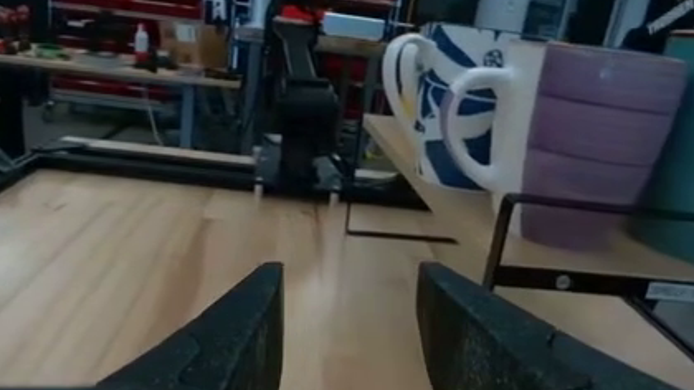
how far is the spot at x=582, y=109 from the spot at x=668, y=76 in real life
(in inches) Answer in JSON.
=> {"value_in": 1.6}
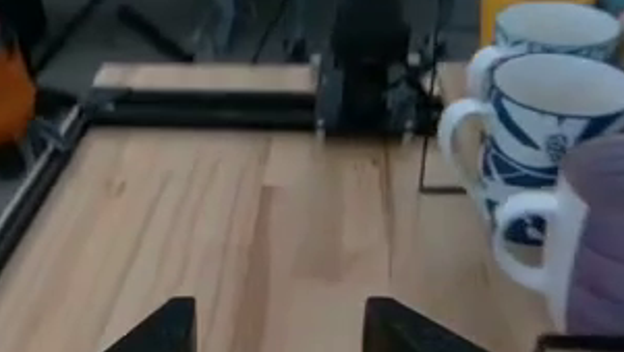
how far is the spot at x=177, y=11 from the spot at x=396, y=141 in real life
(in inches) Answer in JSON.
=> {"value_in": 117.2}
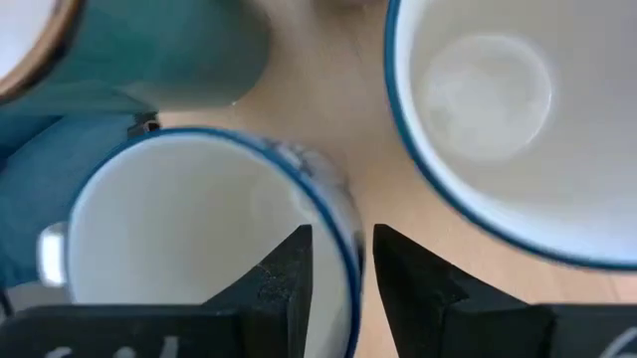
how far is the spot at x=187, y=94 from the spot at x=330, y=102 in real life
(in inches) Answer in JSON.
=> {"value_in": 2.9}
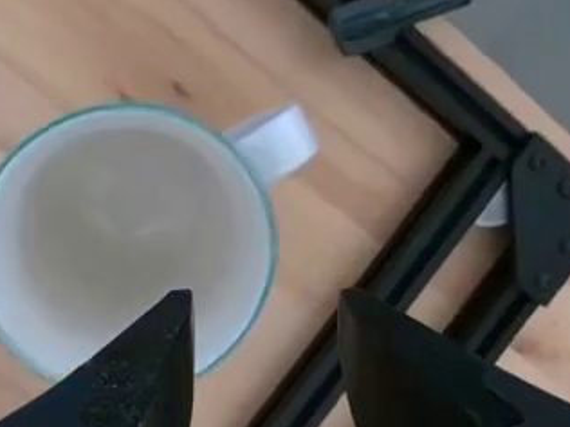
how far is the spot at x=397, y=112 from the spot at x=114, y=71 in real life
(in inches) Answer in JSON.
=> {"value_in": 5.6}
